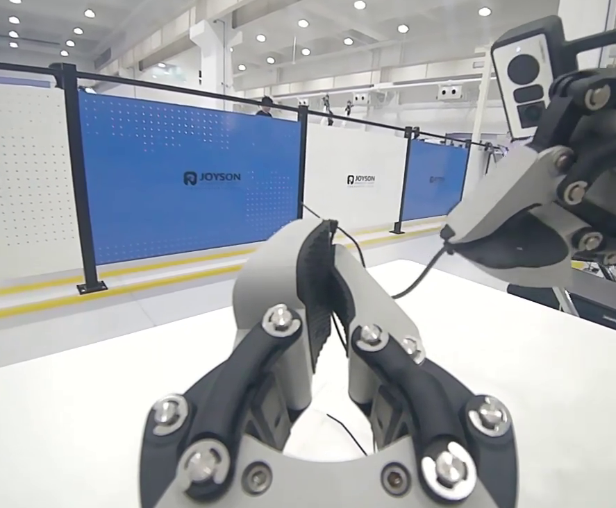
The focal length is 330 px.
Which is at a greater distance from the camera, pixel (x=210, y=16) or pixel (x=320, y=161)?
Farther: pixel (x=210, y=16)

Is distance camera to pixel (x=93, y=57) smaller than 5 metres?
No

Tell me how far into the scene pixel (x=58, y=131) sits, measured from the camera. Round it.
Maybe 1.5 metres.

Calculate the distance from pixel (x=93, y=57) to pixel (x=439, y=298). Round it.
About 8.2 metres, straight-line.

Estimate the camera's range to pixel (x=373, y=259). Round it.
2.8 metres, roughly.

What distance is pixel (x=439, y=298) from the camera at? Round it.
0.6 metres from the camera.

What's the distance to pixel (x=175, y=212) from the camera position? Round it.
2.0 metres or so.

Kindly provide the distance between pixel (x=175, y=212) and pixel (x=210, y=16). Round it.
approx 5.1 metres

